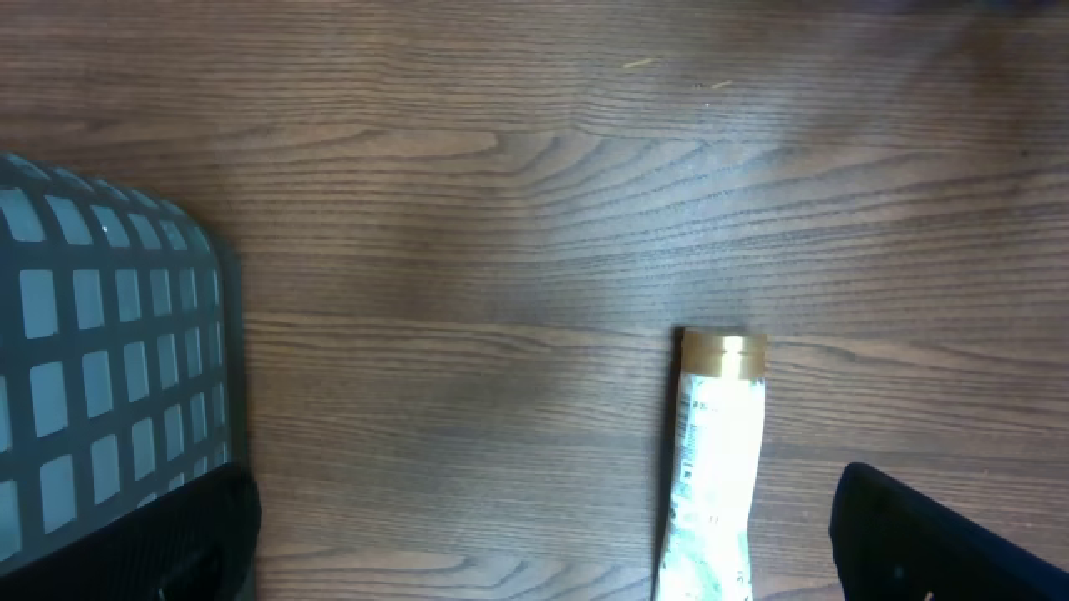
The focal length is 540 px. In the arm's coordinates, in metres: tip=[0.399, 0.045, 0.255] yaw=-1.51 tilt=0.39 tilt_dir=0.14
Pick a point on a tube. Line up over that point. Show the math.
Tube: at (704, 573)
Going straight down, the gripper lands at: (548, 327)
Offset right in the picture ≈ 0.096 m
Offset up in the picture ≈ -0.142 m
Picture right, in the arm's axes = (cos(yaw), sin(yaw)) = (cos(-1.51), sin(-1.51)) = (0.061, -0.998)
Picture up, in the arm's axes = (-sin(yaw), cos(yaw)) = (0.998, 0.061)
Move = offset right * picture right + offset up * picture up = 0.096 * (0.061, -0.998) + (-0.142) * (0.998, 0.061) = (-0.136, -0.104) m
Goal = tip + move = (0.399, 0.045) + (-0.136, -0.104) = (0.263, -0.059) m
Distance to move = sqrt((-0.136)^2 + (-0.104)^2) = 0.171 m
Lined up already (within 0.02 m)? 0.171 >= 0.02, so no
